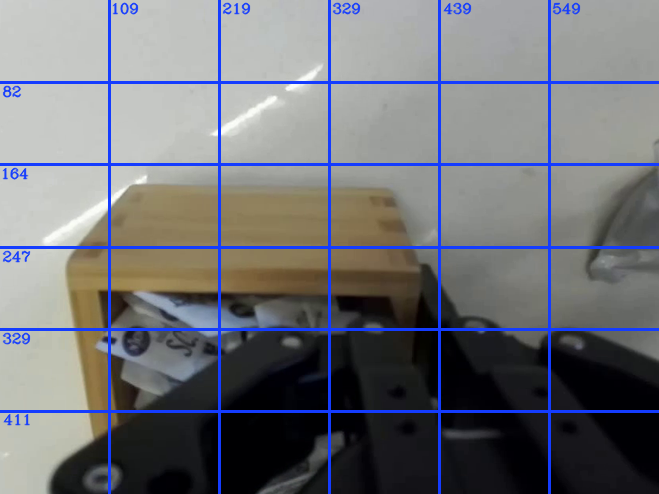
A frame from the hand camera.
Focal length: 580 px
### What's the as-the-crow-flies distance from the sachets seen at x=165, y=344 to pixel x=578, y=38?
around 15.3 cm

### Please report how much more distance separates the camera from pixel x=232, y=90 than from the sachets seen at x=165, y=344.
around 3.6 cm

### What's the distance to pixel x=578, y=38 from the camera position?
around 18.3 cm

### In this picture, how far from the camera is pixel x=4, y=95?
around 19.0 cm

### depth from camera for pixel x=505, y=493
around 8.6 cm

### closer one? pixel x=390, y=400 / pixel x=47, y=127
pixel x=390, y=400

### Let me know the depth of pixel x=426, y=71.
around 18.7 cm

